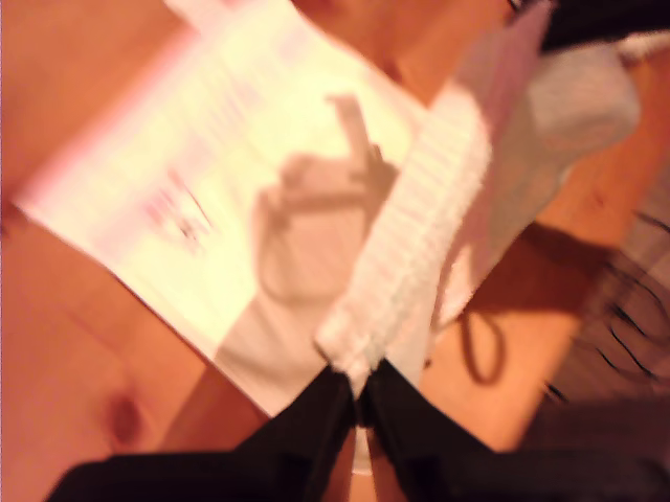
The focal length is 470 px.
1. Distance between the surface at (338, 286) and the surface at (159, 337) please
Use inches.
4.4
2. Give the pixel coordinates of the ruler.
not in this picture
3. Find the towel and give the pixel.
(242, 187)
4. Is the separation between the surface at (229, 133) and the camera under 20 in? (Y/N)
Y
